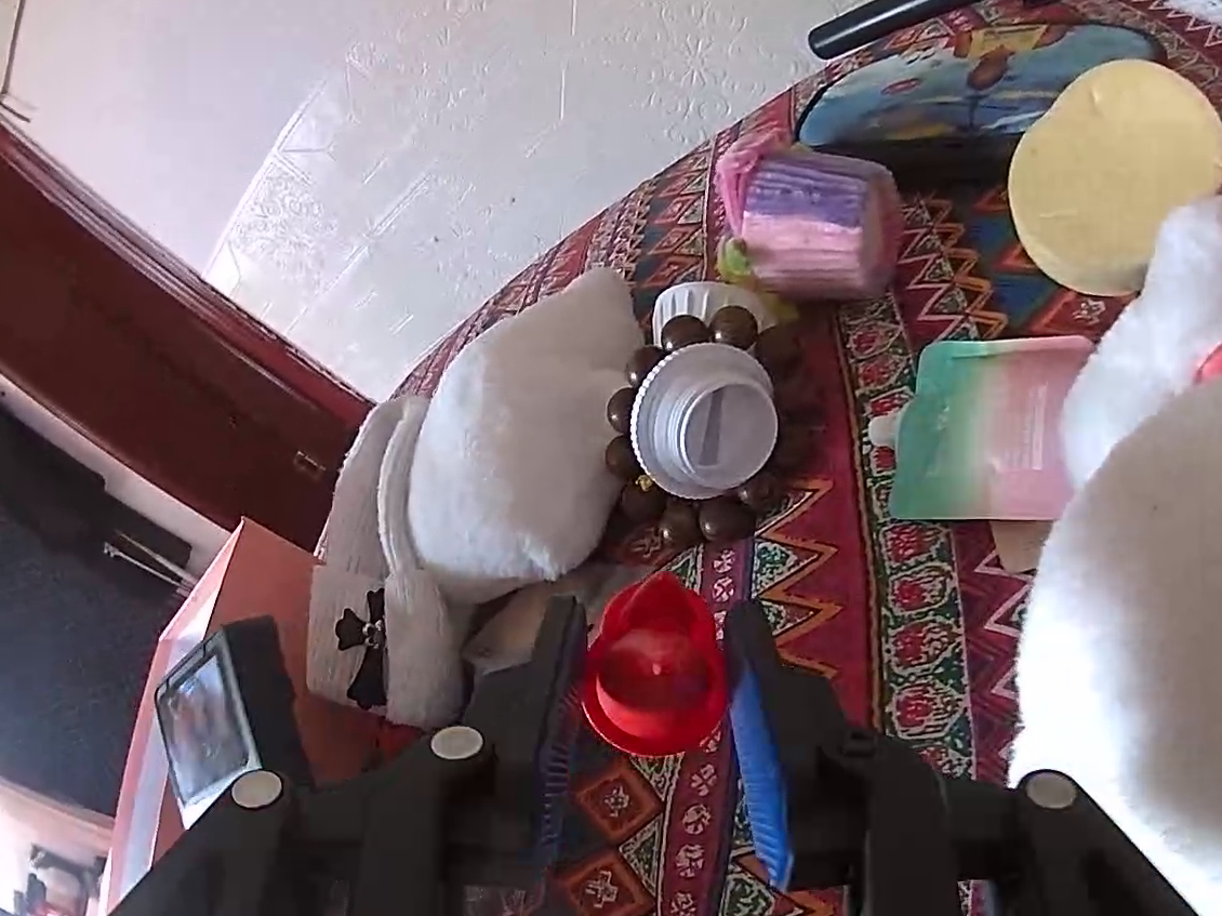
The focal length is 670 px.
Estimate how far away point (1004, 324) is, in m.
0.23
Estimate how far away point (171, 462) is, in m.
1.43
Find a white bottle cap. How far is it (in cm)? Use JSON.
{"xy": [705, 427], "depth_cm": 24.9}
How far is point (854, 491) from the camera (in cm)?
24.3
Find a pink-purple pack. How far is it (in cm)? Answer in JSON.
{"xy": [813, 222], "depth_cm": 25.7}
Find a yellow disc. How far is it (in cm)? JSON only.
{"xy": [1116, 178], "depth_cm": 18.2}
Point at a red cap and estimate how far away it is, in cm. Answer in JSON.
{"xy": [656, 681], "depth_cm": 10.8}
